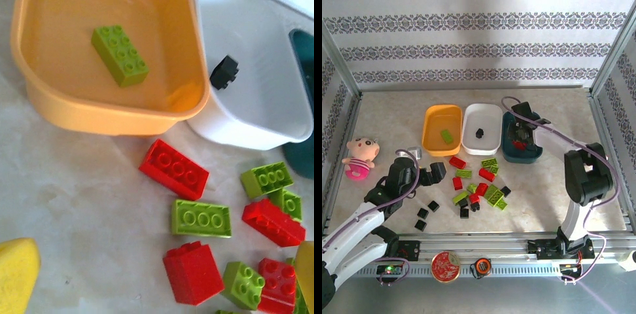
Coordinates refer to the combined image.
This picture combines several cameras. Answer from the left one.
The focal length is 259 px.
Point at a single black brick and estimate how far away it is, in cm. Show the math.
Pixel: (223, 71)
Edge pixels: (216, 66), (233, 81)
Size in pixels = √((233 - 216)² + (81 - 66)²) = 23 px
Actual size ≈ 3.0 cm
Depth = focal length × actual size / size in pixels = 259 × 3.0 / 23 = 33.8 cm
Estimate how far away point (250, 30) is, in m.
0.408
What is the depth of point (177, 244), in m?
0.241
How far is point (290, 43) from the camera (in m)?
0.367
